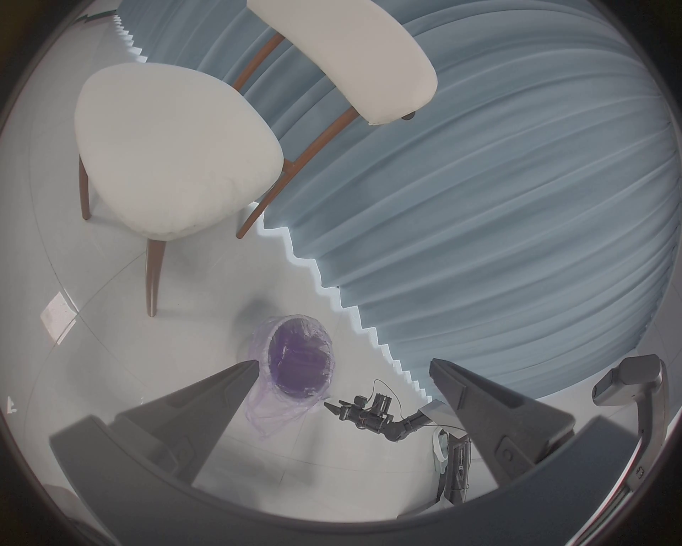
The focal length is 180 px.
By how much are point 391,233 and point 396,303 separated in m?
0.37

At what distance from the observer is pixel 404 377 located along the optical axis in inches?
49.56

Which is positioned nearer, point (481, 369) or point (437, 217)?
point (437, 217)

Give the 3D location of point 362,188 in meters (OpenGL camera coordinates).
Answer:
(0.074, 0.297, -0.608)

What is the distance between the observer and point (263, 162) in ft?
0.88

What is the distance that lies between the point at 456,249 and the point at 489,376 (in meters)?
1.18

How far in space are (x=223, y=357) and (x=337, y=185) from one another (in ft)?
2.26

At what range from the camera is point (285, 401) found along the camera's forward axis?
35.4cm

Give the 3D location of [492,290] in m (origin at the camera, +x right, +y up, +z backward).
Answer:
(0.672, -0.077, -0.673)

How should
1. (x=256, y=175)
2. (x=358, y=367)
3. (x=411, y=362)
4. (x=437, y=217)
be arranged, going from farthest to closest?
(x=411, y=362) > (x=358, y=367) > (x=437, y=217) > (x=256, y=175)

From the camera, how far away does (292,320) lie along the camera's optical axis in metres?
0.47

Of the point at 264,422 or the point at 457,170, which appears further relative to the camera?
the point at 457,170

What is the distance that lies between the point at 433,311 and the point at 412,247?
36.4cm

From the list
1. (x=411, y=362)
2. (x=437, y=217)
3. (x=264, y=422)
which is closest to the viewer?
(x=264, y=422)

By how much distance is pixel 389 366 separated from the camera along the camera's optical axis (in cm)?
114.9

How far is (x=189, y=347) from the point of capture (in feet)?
1.32

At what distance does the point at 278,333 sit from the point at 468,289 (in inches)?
31.11

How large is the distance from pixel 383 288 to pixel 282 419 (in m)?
0.61

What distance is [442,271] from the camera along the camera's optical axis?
0.66m

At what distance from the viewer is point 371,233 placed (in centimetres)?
71.9

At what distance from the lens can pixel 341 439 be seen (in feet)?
2.15

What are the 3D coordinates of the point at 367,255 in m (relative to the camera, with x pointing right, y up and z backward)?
(0.106, 0.073, -0.730)

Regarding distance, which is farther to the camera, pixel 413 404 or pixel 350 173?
pixel 413 404
